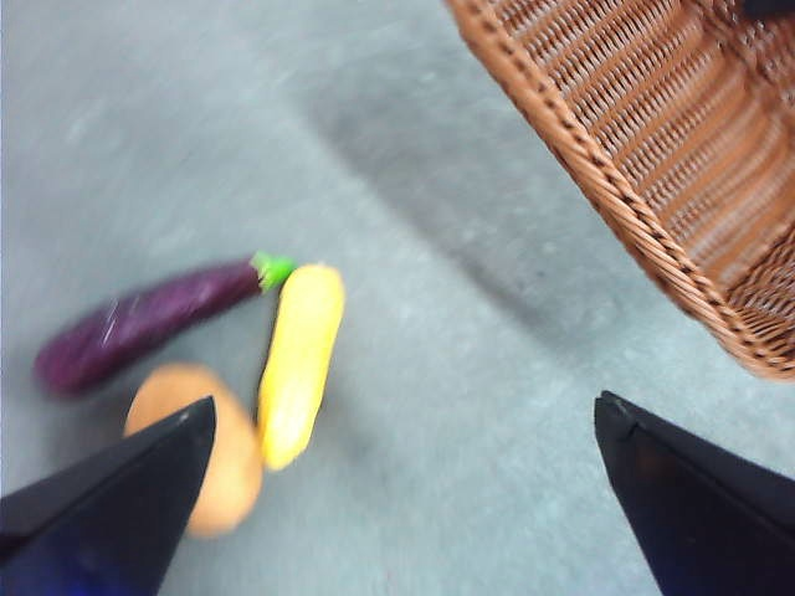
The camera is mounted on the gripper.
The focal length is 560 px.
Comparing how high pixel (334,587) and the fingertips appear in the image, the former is lower.
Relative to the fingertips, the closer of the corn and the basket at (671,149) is the corn.
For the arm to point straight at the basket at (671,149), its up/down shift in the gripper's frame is 0.034 m up.
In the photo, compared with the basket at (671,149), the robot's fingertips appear lower.
